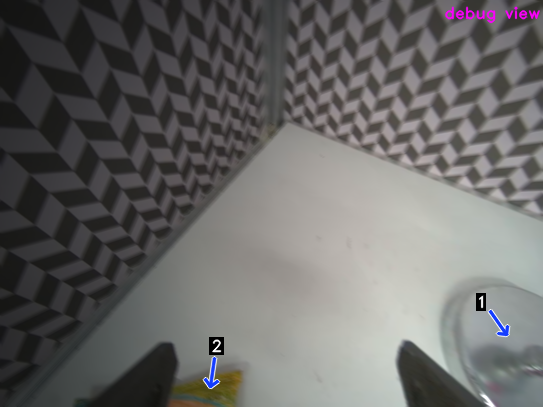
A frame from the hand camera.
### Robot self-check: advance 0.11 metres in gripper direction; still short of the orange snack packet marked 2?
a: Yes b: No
b

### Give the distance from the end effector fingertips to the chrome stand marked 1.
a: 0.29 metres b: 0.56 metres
a

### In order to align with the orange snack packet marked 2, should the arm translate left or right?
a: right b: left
b

